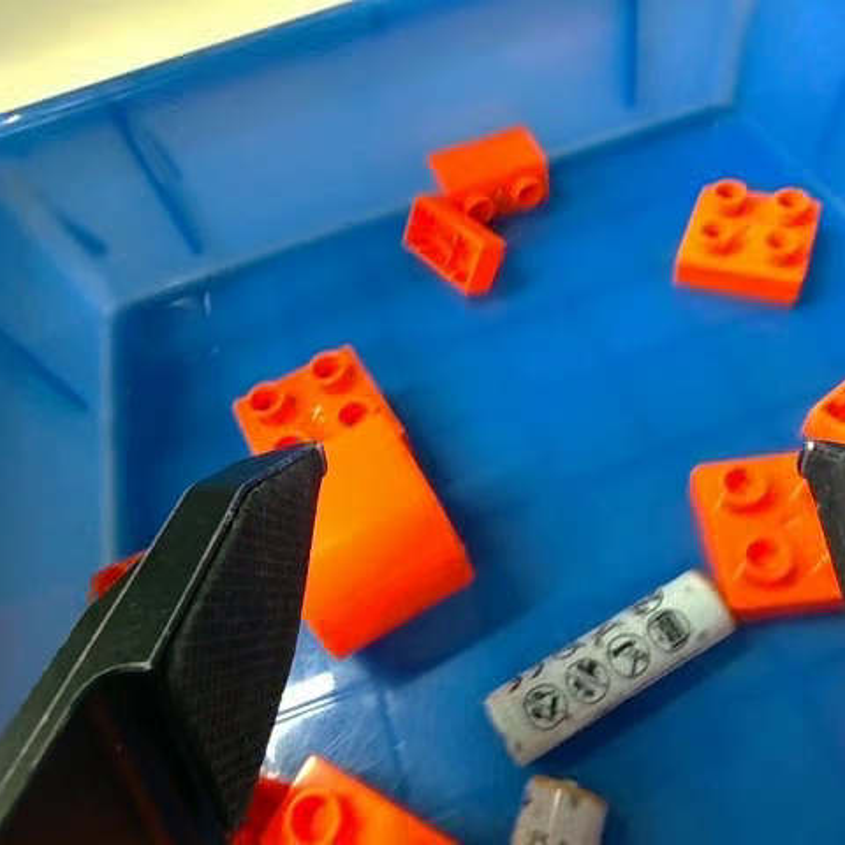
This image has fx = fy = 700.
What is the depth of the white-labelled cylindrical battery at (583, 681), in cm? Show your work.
Physical span ≈ 4.9 cm
Opposite edges: (500, 734), (719, 595)
Span in the image = √((719 − 500)² + (734 − 595)²) = 259 px
Depth = focal length × physical span ÷ span in the image = 700 × 4.9 ÷ 259 = 13.2 cm
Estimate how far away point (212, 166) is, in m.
0.194
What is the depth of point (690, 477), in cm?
15.6
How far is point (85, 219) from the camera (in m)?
0.191
